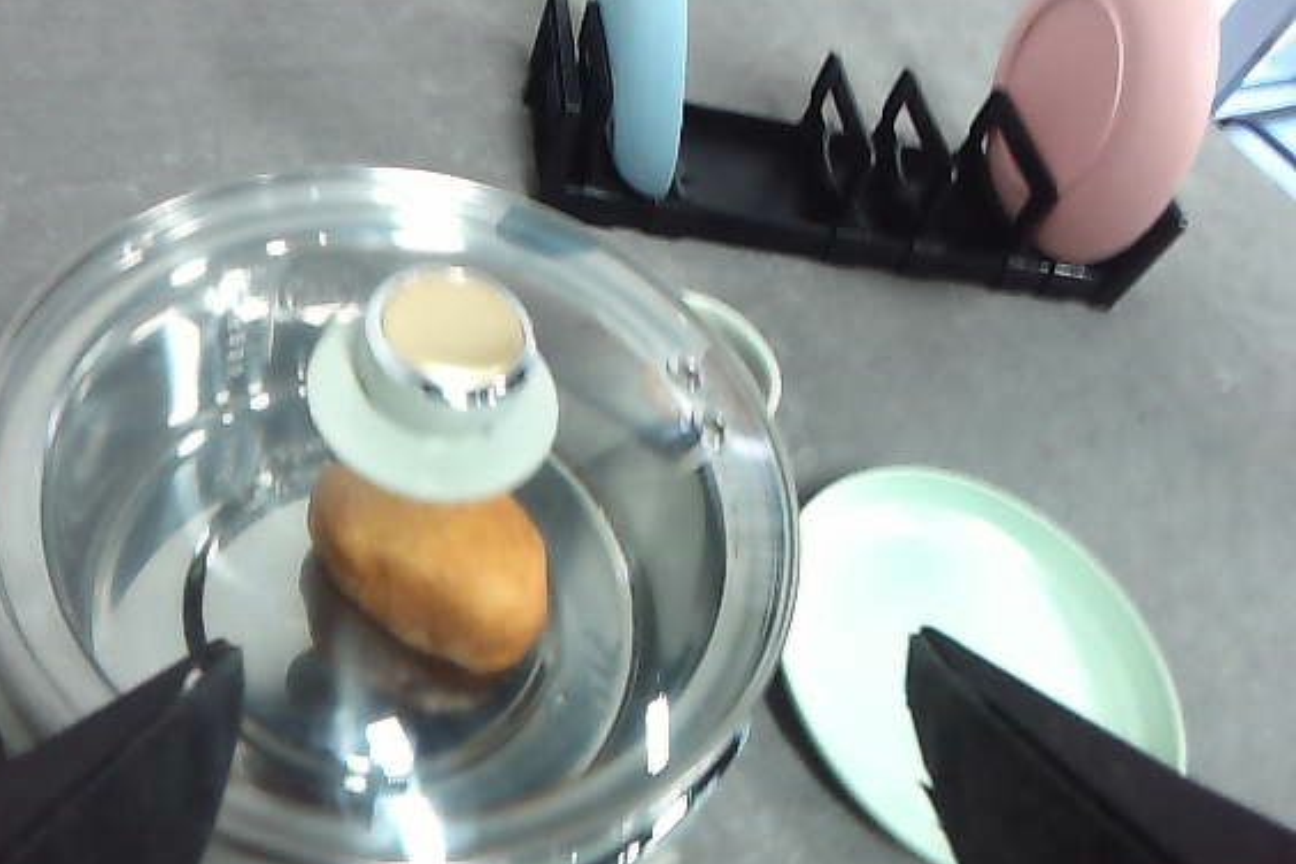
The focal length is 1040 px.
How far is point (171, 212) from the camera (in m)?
0.34
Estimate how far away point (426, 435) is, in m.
0.28
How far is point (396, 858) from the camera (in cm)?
25.1
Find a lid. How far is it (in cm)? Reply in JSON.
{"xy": [155, 398], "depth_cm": 35.1}
